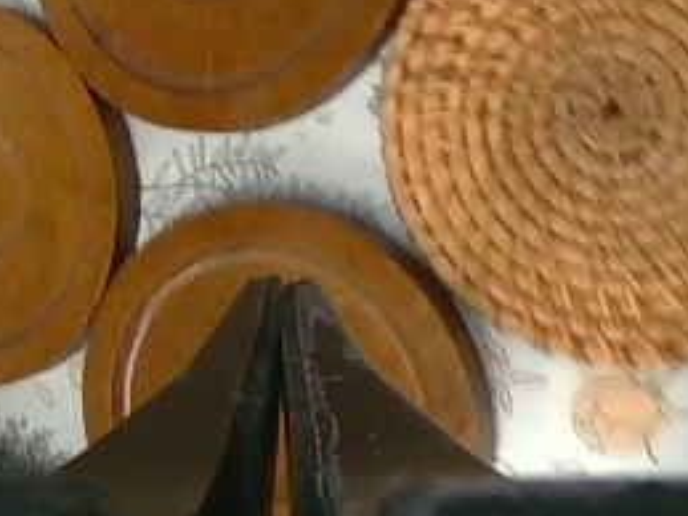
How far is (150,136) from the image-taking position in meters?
0.274

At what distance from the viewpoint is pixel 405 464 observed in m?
0.083

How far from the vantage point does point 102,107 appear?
0.270 metres

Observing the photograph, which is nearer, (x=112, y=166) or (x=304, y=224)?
(x=304, y=224)

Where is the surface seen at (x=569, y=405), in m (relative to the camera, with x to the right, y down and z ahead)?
(0.051, 0.033, 0.241)

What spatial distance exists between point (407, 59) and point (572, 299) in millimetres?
65

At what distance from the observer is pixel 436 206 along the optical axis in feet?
0.792

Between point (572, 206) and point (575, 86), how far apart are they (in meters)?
0.026

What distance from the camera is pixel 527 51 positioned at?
0.228 meters

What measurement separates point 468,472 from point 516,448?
0.172 meters

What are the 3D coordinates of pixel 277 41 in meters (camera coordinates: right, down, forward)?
(-0.016, -0.052, 0.245)

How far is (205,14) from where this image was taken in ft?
0.830

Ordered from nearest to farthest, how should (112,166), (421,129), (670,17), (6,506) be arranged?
(6,506) < (670,17) < (421,129) < (112,166)

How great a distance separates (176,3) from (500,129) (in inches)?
3.46

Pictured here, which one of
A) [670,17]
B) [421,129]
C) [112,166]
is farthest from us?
[112,166]

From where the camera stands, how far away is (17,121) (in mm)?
280

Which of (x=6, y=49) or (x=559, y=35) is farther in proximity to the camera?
(x=6, y=49)

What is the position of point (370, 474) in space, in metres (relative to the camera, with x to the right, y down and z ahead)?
(0.002, 0.016, 0.080)

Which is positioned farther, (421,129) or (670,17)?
(421,129)

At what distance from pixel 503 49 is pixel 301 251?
6.6 cm

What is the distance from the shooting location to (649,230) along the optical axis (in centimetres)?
22.3

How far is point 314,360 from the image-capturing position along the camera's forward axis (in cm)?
10.9

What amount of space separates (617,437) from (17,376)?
0.161 m
